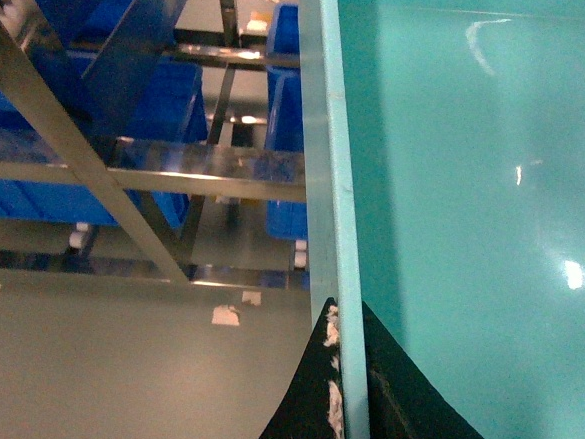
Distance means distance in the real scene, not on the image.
The spot at (397, 156) to the spot at (378, 345), how far?
134 mm
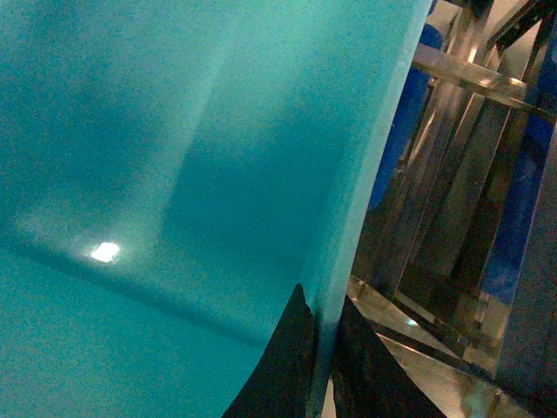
The spot at (35, 35) to the spot at (194, 303), how far?
181 mm
